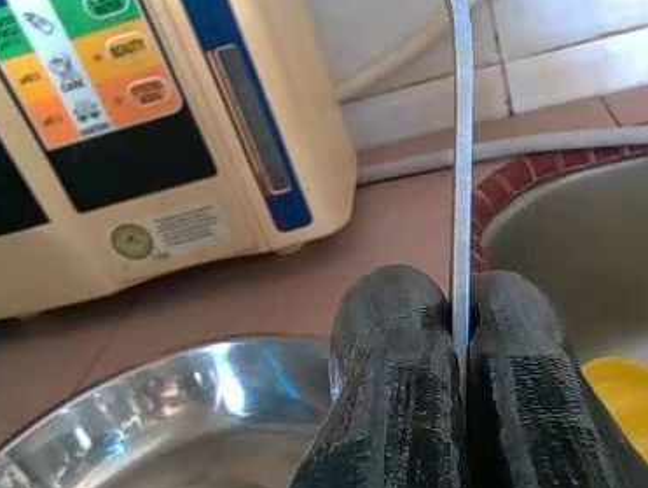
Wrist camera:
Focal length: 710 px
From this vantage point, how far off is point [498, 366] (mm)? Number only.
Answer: 72
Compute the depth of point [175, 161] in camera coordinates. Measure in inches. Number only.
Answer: 13.0
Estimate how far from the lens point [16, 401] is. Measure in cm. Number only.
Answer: 34.7
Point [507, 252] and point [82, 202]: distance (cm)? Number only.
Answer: 21.7
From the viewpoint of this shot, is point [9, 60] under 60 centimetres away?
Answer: yes
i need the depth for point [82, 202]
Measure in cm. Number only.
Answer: 34.3
